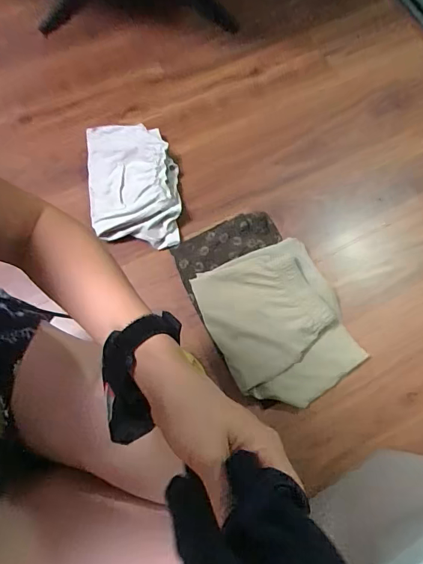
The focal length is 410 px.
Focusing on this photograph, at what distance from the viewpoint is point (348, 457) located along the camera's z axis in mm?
832

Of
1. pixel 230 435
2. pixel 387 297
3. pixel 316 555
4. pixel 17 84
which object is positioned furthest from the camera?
pixel 17 84

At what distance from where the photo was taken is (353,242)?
0.965 meters

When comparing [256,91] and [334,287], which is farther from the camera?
[256,91]

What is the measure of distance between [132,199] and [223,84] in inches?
17.22

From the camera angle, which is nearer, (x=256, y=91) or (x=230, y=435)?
(x=230, y=435)

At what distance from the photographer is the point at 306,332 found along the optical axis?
2.644 ft

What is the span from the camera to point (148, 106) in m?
1.088

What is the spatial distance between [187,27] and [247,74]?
0.205m

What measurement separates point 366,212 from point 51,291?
0.833 metres

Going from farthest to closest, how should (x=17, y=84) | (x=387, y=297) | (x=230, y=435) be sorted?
(x=17, y=84)
(x=387, y=297)
(x=230, y=435)

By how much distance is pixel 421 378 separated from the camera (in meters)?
0.870

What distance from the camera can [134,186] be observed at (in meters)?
0.921

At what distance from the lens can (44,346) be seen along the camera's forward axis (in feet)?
1.516

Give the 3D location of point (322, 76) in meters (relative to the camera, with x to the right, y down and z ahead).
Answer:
(0.305, -0.562, 1.118)

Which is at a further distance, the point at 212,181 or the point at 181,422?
the point at 212,181

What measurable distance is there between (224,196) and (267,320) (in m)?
0.365

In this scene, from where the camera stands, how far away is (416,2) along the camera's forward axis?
1.356 metres

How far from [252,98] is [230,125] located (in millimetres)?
101

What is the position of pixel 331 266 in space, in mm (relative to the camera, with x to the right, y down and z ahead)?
(279, -37, 952)

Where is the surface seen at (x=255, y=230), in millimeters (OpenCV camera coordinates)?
(97, -113, 900)

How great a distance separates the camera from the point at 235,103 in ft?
3.413

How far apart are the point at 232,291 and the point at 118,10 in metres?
0.878
